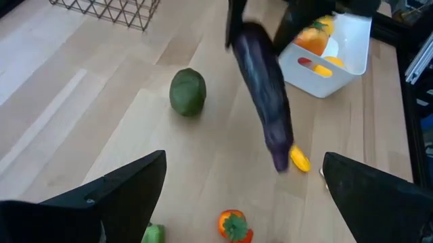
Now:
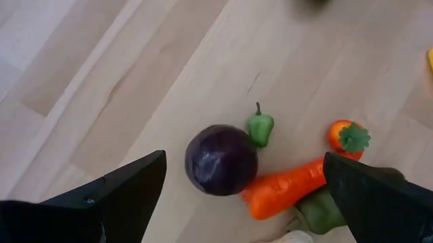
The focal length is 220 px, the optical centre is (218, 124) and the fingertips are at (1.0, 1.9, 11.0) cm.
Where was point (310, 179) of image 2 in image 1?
out of view
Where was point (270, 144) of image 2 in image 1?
out of view
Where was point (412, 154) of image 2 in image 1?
[295, 223]
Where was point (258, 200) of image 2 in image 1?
out of view
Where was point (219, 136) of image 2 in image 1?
out of view
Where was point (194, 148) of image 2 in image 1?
out of view
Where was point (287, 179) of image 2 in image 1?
out of view
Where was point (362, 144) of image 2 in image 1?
[244, 230]
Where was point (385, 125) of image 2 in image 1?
[267, 204]
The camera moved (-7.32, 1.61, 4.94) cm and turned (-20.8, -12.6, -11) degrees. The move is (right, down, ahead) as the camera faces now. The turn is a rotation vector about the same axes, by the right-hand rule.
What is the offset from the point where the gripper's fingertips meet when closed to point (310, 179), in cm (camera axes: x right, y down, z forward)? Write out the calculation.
Same point in image 1: out of view, so can't triangulate
Depth by eye ~ 21.5 cm
Right of the camera ~ 9.1 cm
Down from the camera ~ 5.5 cm
Offset = (right, down, depth) - fingertips = (9.1, 5.5, 21.5) - (1.0, 1.9, 11.0) = (8.1, 3.6, 10.5) cm
If I closed now, would that point be between the fingertips? no
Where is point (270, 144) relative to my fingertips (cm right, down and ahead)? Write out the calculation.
Same point in image 1: out of view, so can't triangulate
Depth by eye ~ 24.3 cm
Right of the camera = (x - centre x) * depth / focal length = (270 - 218) * 24.3 / 220 = 5.7 cm
Down from the camera = (y - centre y) * depth / focal length = (144 - 124) * 24.3 / 220 = 2.2 cm
Offset = (right, down, depth) - fingertips = (5.7, 2.2, 24.3) - (1.0, 1.9, 11.0) = (4.7, 0.3, 13.3) cm
If I closed now, would that point be between the fingertips? no
